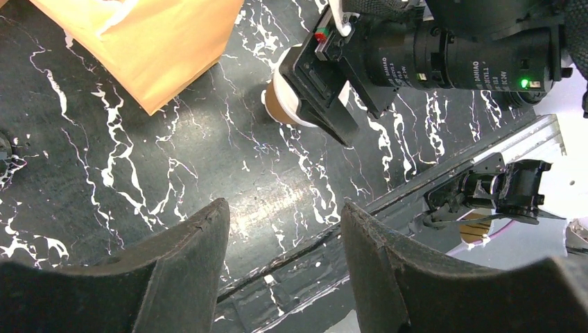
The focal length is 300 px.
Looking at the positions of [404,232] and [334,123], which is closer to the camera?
[334,123]

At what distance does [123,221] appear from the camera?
345mm

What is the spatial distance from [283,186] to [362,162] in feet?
0.442

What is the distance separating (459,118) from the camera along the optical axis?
1.759 feet

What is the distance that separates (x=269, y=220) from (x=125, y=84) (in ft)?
0.820

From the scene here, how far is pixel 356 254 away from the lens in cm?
11.4

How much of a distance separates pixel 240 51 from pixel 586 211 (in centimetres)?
47.7

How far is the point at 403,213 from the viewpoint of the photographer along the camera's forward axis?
49.2 cm

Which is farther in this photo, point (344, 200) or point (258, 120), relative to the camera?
point (344, 200)

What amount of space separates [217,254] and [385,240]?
6.9cm

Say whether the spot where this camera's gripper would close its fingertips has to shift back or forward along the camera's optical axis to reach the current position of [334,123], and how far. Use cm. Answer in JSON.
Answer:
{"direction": "forward", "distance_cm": 9.3}

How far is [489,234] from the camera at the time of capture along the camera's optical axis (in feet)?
1.839

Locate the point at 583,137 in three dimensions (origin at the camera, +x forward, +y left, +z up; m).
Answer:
(0.605, -0.602, 0.065)

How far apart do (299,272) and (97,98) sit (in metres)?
0.336

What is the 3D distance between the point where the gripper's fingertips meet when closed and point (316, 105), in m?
0.099

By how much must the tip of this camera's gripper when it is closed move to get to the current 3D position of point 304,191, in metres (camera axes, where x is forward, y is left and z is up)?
(0.277, -0.024, -0.013)

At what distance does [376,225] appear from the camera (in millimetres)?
105

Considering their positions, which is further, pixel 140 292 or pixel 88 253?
pixel 88 253

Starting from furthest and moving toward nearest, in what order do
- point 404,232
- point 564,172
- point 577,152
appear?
1. point 577,152
2. point 404,232
3. point 564,172

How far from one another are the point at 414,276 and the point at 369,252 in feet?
0.113

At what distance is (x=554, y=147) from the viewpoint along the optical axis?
63.4cm

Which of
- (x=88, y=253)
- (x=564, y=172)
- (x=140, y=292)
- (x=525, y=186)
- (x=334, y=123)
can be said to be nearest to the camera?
(x=140, y=292)

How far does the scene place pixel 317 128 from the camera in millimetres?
433

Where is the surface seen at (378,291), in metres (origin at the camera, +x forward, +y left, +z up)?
(0.087, -0.026, -0.035)

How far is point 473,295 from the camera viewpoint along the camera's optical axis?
0.152 ft

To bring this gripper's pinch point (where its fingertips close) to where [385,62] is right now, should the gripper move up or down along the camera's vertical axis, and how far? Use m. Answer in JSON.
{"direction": "up", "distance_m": 0.090}

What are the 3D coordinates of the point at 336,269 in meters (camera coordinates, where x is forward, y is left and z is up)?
(0.447, -0.072, -0.149)
